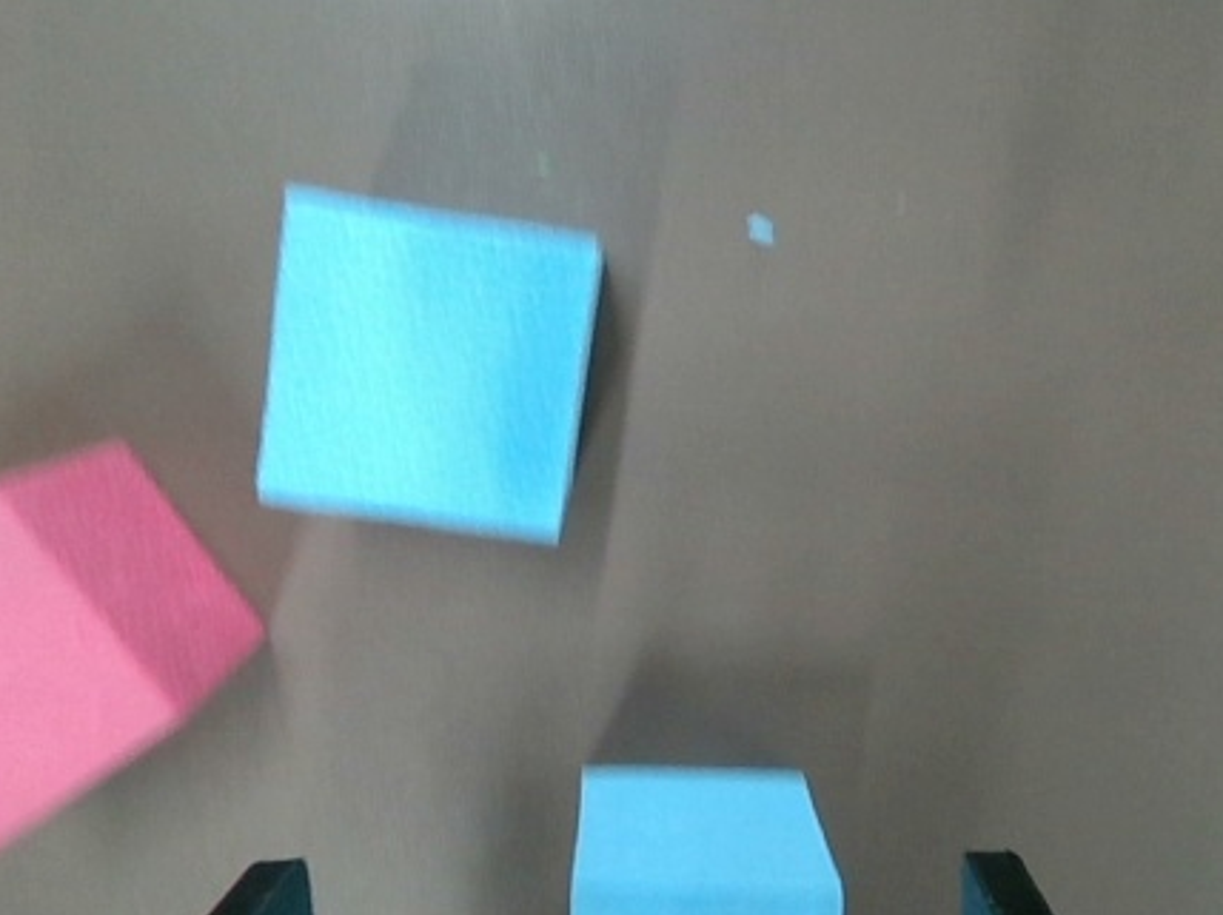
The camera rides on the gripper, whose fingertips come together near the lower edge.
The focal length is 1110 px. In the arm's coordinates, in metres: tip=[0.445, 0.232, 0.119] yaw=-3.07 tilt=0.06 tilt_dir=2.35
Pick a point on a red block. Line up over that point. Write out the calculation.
Red block: pixel (49, 628)
Spot straight below the gripper: (644, 628)
Gap right in the image ≈ -0.117 m
Gap up in the image ≈ 0.021 m
Image right, in the arm's axes = (cos(yaw), sin(yaw)) = (cos(-3.07), sin(-3.07)) = (-0.997, -0.072)
Image up, in the arm's axes = (-sin(yaw), cos(yaw)) = (0.072, -0.997)
Move = gap right × image right + gap up × image up = -0.117 × (-0.997, -0.072) + 0.021 × (0.072, -0.997) = (0.118, -0.013) m
New position = tip + move = (0.445, 0.232) + (0.118, -0.013) = (0.563, 0.219) m
Distance to move = √(0.118² + (-0.013)²) = 0.119 m
Already lined up (within 0.02 m)? 0.119 ≥ 0.02, so no
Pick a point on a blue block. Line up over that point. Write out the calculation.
Blue block: pixel (708, 896)
Spot straight below the gripper: (644, 628)
Gap right in the image ≈ 0.013 m
Gap up in the image ≈ -0.034 m
Image right, in the arm's axes = (cos(yaw), sin(yaw)) = (cos(-3.07), sin(-3.07)) = (-0.997, -0.072)
Image up, in the arm's axes = (-sin(yaw), cos(yaw)) = (0.072, -0.997)
Move = gap right × image right + gap up × image up = 0.013 × (-0.997, -0.072) + (-0.034) × (0.072, -0.997) = (-0.015, 0.033) m
New position = tip + move = (0.445, 0.232) + (-0.015, 0.033) = (0.430, 0.265) m
Distance to move = √((-0.015)² + 0.033²) = 0.036 m
Already lined up (within 0.02 m)? 0.036 ≥ 0.02, so no
